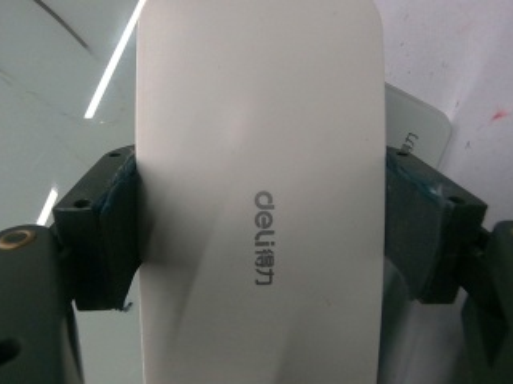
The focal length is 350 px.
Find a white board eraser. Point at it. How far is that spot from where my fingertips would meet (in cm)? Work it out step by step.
Where the fingertips would meet: pixel (252, 177), depth ≈ 10.8 cm
White board eraser: pixel (262, 135), depth ≈ 8.9 cm
Forward = object depth − fingertip depth = 8.9 − 10.8 = -1.9 cm
Right of the fingertips ≈ 0.2 cm
Down from the fingertips ≈ -1.0 cm
Distance = √(forward² + right² + down²) = √((-1.9)² + 0.2² + (-1.0)²) = 2.2 cm
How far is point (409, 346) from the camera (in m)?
0.115
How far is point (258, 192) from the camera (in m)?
0.089
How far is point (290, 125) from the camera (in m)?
0.089
